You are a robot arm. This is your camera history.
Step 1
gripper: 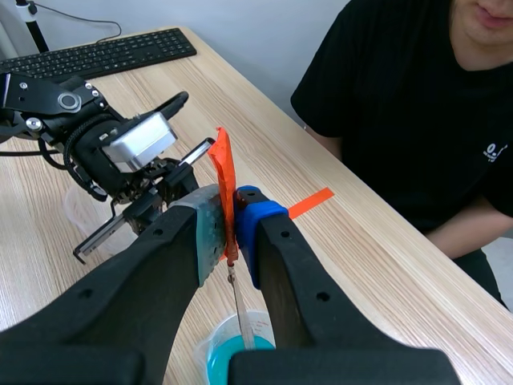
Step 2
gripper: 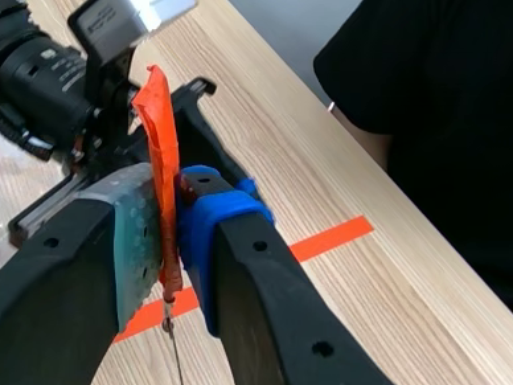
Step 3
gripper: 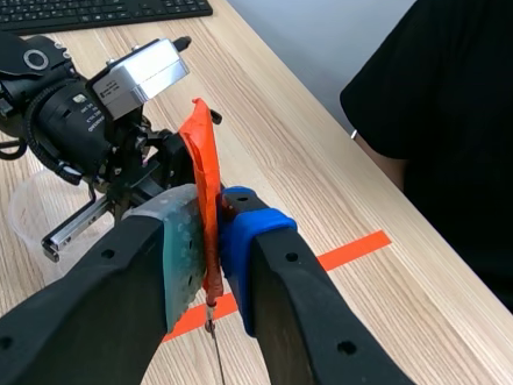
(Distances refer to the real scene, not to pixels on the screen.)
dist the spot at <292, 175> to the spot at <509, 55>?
approx 273 mm

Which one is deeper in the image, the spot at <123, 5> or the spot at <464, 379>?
The spot at <123, 5> is further.

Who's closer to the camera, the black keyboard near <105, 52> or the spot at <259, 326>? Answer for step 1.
The nearer one is the spot at <259, 326>.

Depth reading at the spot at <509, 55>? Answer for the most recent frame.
It's 481 mm away.

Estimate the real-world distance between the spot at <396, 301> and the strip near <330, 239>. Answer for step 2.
roughly 83 mm

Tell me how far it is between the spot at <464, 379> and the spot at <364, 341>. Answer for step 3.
About 433 mm.

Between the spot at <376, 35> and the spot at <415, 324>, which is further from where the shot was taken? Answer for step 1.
The more distant is the spot at <376, 35>.

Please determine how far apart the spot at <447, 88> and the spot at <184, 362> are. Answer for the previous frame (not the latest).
Roughly 385 mm in a straight line.

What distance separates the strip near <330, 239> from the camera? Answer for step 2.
It's 516 mm away.

